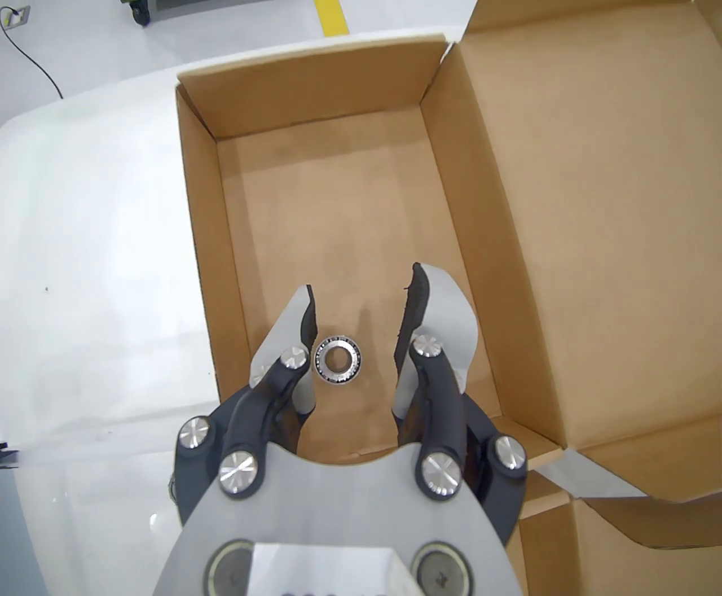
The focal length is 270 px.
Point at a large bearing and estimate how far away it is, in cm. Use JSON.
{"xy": [337, 342], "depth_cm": 21.8}
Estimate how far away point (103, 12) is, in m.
0.97
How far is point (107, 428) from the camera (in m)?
0.22
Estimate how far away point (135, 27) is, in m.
0.96
